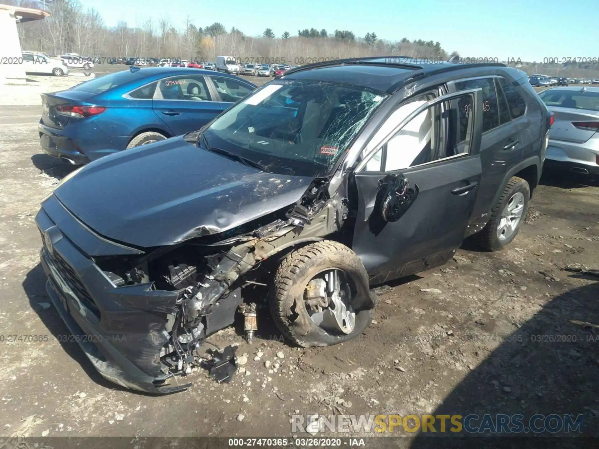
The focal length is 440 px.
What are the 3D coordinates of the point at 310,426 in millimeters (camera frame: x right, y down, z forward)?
(64, 1199, 2602)

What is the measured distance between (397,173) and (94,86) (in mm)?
5213

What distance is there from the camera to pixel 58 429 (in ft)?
8.14

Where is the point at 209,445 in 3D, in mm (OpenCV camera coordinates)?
(-499, 1223, 2432)

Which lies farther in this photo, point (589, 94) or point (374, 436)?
point (589, 94)

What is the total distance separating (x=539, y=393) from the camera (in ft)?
9.59

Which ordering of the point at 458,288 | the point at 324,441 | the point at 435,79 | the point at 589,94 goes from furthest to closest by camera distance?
the point at 589,94 > the point at 458,288 > the point at 435,79 > the point at 324,441

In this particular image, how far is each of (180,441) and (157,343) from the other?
554 mm

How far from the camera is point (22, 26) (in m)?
57.2

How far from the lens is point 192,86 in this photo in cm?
684

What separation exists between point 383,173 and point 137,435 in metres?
2.31

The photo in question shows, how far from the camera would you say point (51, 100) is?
20.3 feet

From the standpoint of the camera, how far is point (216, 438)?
8.12 ft

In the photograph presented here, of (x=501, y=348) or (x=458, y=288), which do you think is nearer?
(x=501, y=348)

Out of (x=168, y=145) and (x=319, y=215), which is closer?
(x=319, y=215)

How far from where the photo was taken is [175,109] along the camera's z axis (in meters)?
6.51

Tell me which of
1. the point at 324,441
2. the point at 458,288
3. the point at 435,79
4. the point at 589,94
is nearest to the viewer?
the point at 324,441

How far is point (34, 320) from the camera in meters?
3.40

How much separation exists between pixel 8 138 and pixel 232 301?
347 inches

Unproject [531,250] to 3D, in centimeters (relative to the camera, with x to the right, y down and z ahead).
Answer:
(270, 30, 512)

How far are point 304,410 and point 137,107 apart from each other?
16.6 ft

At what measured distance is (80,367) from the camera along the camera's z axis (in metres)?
2.96

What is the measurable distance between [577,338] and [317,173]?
97.8 inches
